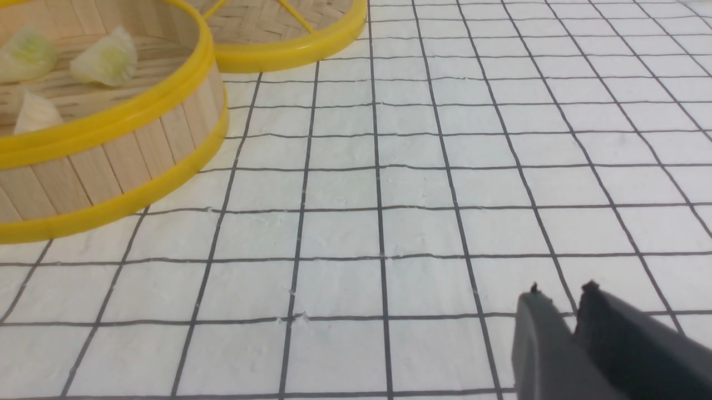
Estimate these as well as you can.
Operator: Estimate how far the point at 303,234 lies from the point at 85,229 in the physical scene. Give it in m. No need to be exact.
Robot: Approximately 0.13 meters.
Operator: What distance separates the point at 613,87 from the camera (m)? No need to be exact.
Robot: Looks like 0.41 meters.
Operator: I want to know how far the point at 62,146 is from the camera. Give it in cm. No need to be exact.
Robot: It's roughly 26 centimeters from the lens.
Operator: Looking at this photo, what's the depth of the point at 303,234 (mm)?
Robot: The depth is 293 millimeters.
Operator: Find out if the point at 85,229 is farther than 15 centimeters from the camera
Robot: Yes.
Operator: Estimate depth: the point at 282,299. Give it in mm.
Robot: Around 260 millimeters.
